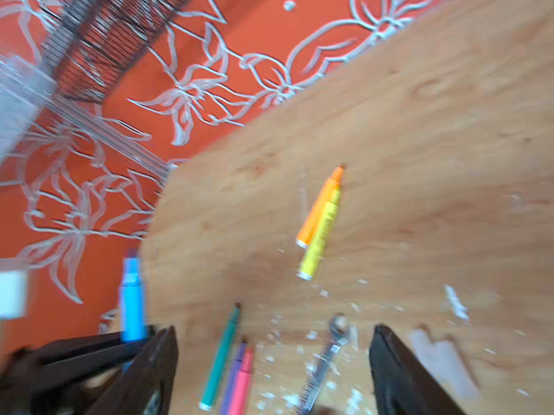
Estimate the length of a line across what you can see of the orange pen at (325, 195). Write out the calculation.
Real size ≈ 12.3 cm
Endpoints: (299, 246), (343, 164)
Size in the image = √((343 - 299)² + (246 - 164)²) = 93 px
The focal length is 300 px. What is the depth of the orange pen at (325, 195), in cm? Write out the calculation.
Depth = focal length × real size / size in the image = 300 × 12.3 / 93 = 39.7 cm
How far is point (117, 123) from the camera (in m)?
0.844
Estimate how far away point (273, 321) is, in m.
0.384
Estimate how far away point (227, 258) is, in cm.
51.5
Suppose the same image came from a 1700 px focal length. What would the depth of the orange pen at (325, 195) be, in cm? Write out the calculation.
Depth = focal length × real size / size in the image = 1700 × 12.3 / 93 = 224.8 cm
